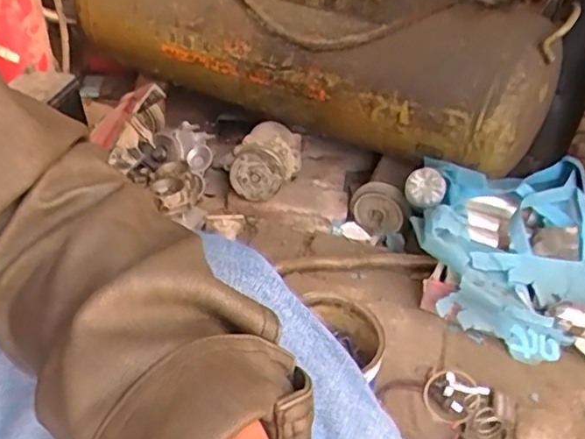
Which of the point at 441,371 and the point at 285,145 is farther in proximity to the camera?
the point at 285,145

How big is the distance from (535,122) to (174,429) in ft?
3.008

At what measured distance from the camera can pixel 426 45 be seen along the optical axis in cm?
93.6

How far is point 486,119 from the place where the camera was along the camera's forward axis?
0.955 meters

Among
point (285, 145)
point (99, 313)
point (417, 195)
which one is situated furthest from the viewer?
point (285, 145)

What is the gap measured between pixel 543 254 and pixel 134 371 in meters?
0.916

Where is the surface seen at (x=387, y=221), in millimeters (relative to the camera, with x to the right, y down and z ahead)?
(176, 4, 1110)

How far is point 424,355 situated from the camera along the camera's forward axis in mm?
901

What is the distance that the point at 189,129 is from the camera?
115.8 cm

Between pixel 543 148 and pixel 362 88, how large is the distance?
49.7 centimetres

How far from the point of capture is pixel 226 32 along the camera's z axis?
1054mm

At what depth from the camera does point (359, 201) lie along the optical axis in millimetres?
1118

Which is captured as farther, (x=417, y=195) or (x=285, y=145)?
(x=285, y=145)

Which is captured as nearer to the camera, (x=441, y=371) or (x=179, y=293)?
(x=179, y=293)

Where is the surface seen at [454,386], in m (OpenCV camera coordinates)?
(0.225, 0.234, 0.834)

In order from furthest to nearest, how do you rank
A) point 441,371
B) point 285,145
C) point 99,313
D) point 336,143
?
point 336,143
point 285,145
point 441,371
point 99,313

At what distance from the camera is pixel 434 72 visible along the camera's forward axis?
94.9cm

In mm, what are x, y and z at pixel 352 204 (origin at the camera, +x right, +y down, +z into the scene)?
(113, -28, 1132)

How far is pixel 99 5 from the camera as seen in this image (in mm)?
1152

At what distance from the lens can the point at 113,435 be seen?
180mm

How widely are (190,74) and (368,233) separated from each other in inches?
18.42

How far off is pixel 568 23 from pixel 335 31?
0.396 metres
